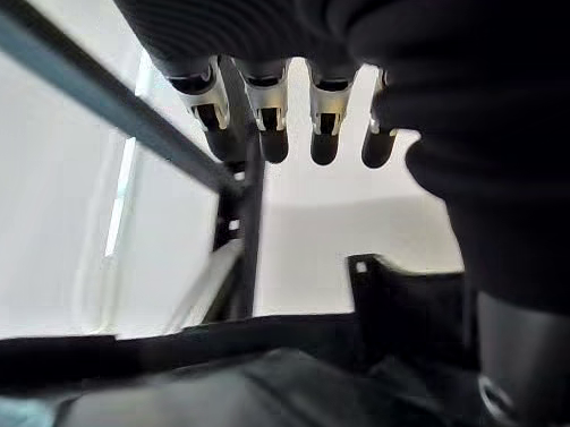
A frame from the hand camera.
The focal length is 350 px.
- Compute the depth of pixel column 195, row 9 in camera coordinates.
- 3 inches
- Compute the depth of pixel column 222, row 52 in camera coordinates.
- 4 inches
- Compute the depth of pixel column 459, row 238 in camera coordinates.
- 3 inches
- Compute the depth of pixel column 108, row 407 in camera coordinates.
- 4 inches
